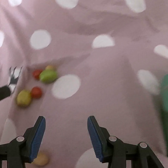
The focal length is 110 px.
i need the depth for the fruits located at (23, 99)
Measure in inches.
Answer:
Maybe 8.2 in.
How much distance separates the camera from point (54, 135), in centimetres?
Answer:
It's roughly 17.2 cm from the lens.
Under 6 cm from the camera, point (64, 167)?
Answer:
No.
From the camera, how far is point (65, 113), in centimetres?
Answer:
Approximately 20.1 cm.
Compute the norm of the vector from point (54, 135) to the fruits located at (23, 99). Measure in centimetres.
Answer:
It comes to 10.7 cm.
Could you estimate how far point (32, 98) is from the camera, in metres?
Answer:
Close to 0.235 m.
